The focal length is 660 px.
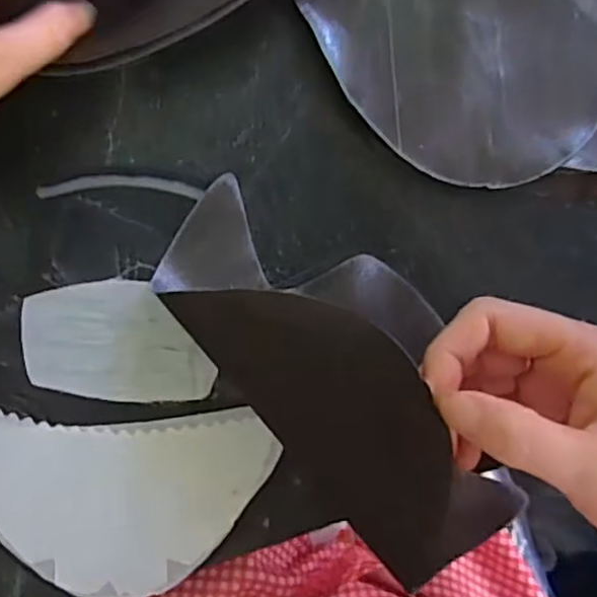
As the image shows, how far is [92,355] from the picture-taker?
0.302m

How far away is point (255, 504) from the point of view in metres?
0.313

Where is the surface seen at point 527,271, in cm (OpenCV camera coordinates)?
(10.9, -1.5, 32.5)

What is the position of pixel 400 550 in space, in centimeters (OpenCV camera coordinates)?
(4.0, 10.0, 28.3)

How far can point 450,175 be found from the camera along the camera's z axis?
307 mm

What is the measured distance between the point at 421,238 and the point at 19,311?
19.0 cm

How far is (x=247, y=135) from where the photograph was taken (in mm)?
311

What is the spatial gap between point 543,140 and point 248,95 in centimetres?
14.0

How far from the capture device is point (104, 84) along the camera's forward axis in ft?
0.997

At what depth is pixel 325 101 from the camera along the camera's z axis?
0.314m

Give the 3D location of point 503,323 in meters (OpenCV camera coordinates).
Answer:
(0.075, 0.008, 0.253)

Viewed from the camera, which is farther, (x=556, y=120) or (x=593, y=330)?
(x=556, y=120)

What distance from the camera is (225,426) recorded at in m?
0.311

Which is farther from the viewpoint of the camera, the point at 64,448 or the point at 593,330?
the point at 64,448

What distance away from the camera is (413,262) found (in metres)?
0.320

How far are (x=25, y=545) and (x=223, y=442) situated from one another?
0.324 feet

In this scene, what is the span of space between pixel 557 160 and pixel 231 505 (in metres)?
0.218

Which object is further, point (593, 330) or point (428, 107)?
point (428, 107)

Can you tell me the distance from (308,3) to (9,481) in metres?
0.262

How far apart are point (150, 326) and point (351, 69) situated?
15.3 centimetres

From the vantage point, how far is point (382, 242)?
31.9 cm
